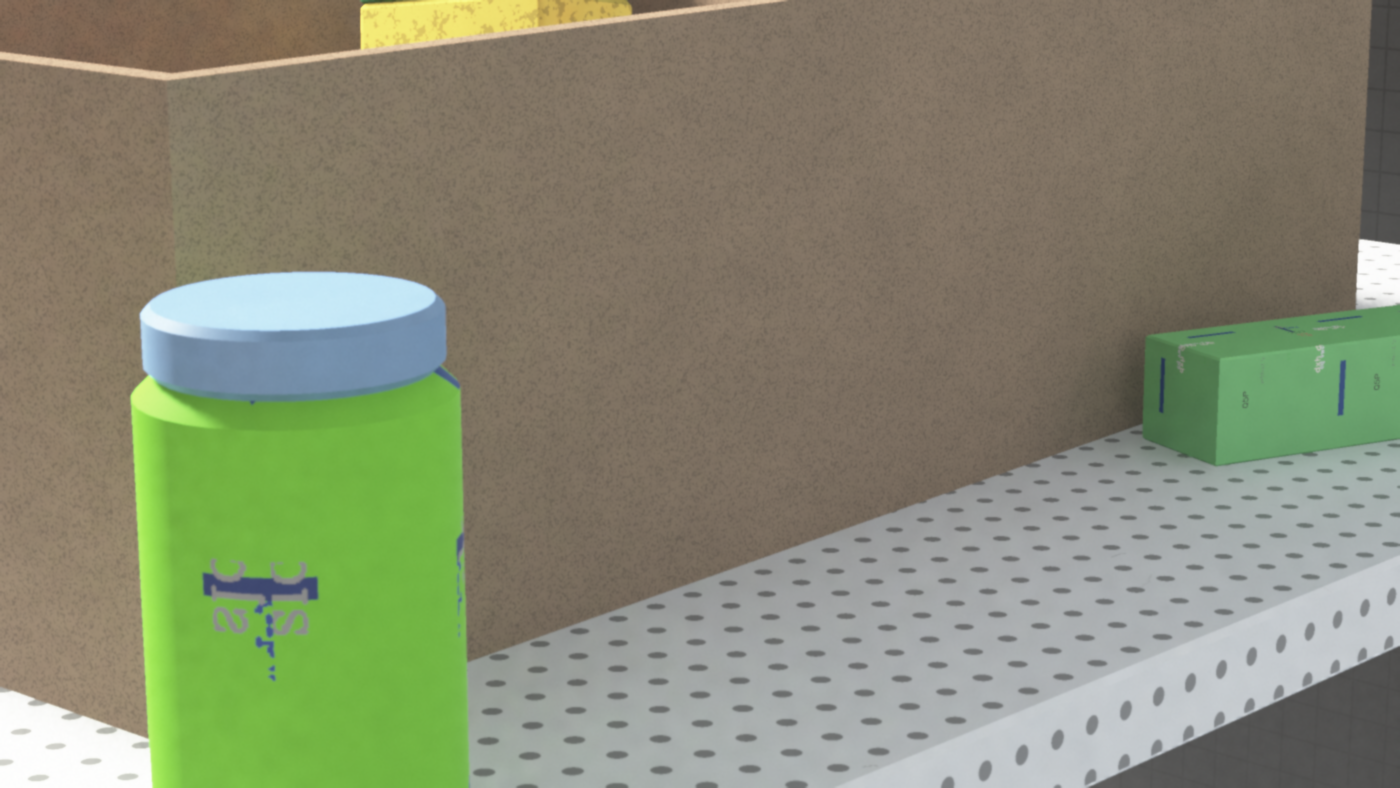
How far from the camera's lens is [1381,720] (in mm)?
1436

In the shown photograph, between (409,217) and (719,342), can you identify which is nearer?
(409,217)

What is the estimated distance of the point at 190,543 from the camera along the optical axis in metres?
0.60

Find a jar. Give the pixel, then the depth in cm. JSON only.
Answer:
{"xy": [301, 535], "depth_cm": 59.4}

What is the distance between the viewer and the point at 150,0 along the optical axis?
1163mm

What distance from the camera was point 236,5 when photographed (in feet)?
3.93

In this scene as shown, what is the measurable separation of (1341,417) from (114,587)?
18.36 inches

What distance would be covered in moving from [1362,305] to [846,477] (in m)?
0.42

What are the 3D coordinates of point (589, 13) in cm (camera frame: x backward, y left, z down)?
(-113.5, 4.4, -15.0)

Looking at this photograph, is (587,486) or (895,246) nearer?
(587,486)

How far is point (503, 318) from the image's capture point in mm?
781

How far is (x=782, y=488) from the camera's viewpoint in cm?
88.7

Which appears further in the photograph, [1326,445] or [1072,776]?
[1326,445]

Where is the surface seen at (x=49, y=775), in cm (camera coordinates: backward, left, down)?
(-70.9, 16.0, 9.4)

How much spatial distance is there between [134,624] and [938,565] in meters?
0.26

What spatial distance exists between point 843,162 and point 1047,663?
0.598 feet

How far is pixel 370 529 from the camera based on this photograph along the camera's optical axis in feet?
1.97

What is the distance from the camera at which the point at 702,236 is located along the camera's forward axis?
84.0cm
